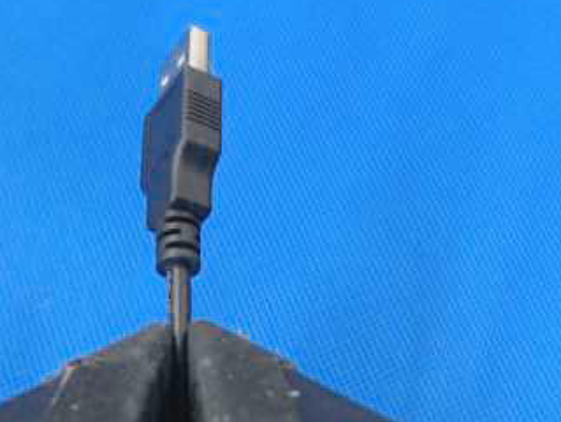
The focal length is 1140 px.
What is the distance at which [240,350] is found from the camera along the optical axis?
13.4 centimetres

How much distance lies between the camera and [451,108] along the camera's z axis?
0.888 feet

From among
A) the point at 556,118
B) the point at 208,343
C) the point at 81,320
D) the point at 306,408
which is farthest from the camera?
the point at 556,118

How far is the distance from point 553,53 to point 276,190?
7.8 cm

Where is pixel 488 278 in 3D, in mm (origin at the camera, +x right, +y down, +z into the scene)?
(44, 14, 247)

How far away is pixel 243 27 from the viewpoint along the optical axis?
0.280 meters

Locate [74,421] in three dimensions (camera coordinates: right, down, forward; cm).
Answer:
(-1.9, 1.9, 10.2)

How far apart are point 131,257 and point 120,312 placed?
0.014 m

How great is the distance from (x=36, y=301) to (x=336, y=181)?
71mm

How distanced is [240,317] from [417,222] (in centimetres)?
4.6

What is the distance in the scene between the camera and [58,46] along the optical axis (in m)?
0.277

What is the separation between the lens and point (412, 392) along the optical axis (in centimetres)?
23.1

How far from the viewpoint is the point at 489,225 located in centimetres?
25.4

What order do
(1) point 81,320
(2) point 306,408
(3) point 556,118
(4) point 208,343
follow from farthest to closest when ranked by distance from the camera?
(3) point 556,118
(1) point 81,320
(4) point 208,343
(2) point 306,408

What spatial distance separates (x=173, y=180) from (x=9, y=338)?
0.082m

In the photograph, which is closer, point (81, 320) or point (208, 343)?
point (208, 343)

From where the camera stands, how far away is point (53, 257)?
243mm

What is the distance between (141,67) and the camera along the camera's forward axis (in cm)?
27.3

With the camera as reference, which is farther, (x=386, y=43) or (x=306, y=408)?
(x=386, y=43)

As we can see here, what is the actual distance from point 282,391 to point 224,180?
0.469 ft

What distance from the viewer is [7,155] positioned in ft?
0.845

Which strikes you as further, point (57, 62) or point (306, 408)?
point (57, 62)

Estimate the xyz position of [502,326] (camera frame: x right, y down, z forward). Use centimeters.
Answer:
(4.6, 2.4, 24.1)
